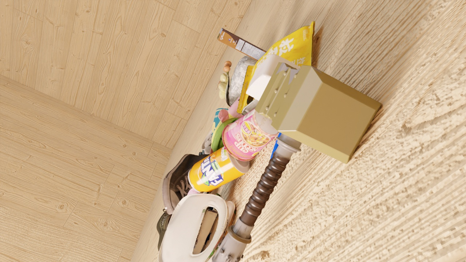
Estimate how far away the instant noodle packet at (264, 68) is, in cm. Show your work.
Edges: (314, 21), (237, 112)
Real span ≈ 27.4 cm
Span in the image = √((314 − 237)² + (112 − 21)²) = 119 px
Focal length ≈ 330 px
Depth = focal length × real span / span in the image = 330 × 27.4 / 119 = 76.0 cm
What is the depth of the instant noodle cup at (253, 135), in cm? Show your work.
Edges: (230, 154), (269, 118)
Real span ≈ 11.5 cm
Span in the image = √((269 − 230)² + (154 − 118)²) = 53 px
Depth = focal length × real span / span in the image = 330 × 11.5 / 53 = 71.6 cm
